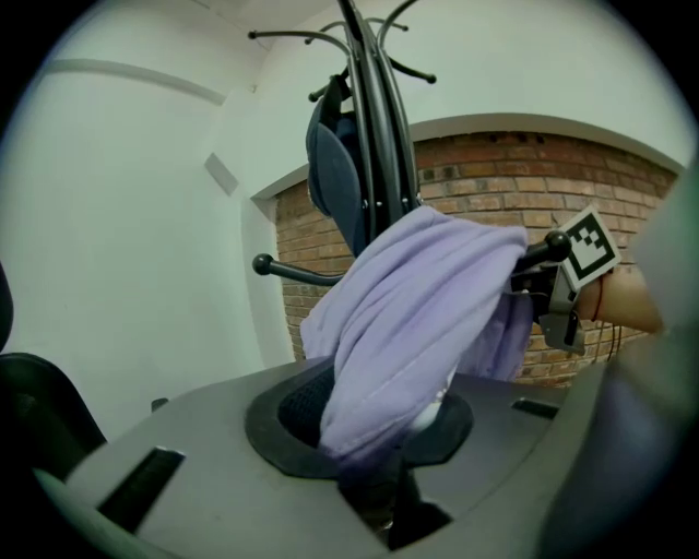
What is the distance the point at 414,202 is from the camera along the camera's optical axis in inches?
5.46

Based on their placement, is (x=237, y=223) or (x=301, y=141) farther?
(x=237, y=223)

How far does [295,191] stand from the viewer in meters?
0.757

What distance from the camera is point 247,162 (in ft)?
2.267

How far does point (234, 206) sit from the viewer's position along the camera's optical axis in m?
0.711

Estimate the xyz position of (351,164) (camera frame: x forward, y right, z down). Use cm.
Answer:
(12.5, 0.0, -9.7)

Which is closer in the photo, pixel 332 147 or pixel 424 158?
pixel 332 147

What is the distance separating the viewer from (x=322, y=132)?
5.15 inches

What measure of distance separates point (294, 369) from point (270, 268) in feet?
0.310

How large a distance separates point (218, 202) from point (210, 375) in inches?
34.63

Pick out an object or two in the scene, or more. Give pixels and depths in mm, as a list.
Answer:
- dark garment [333,180]: 142 mm

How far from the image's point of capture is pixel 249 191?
706mm

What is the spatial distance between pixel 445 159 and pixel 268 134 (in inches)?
31.70

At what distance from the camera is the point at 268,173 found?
2.056ft

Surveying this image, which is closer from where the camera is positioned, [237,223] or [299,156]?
[299,156]

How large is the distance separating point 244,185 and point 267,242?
32.7 centimetres

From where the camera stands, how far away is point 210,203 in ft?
2.120

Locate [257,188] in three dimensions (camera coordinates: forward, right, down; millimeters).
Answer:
(674, -452, -432)
